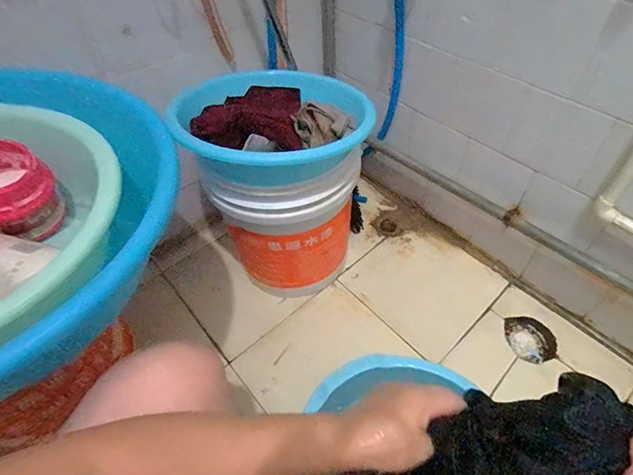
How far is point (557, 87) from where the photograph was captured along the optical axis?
1.978 ft

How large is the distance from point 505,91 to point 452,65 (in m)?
0.116

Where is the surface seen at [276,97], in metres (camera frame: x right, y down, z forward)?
(-0.076, -0.287, 0.779)

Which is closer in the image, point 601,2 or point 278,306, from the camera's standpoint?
point 601,2

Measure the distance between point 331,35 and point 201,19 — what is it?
12.17 inches

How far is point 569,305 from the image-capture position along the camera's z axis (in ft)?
2.678

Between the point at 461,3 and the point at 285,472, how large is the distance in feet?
2.427

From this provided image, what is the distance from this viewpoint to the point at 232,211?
675 millimetres

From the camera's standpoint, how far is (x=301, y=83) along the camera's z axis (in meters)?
0.768

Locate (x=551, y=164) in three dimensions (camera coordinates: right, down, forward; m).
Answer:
(0.446, -0.137, 0.674)

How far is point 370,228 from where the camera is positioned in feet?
3.342

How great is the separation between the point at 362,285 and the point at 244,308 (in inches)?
11.06

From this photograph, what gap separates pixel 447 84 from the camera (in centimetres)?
75.1

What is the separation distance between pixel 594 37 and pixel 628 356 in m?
0.652

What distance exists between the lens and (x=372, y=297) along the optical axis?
89.6 cm

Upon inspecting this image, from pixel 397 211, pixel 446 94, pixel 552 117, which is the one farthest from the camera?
pixel 397 211

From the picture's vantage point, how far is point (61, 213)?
1.773 feet

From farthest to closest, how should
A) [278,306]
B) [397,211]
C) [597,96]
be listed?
[397,211]
[278,306]
[597,96]

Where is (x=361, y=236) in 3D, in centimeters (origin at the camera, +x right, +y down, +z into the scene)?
(12.5, -0.5, 100.6)

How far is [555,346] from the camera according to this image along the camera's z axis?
2.595 feet

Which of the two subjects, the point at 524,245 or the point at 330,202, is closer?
the point at 330,202

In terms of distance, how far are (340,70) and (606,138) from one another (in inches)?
23.78

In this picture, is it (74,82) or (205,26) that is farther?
(205,26)
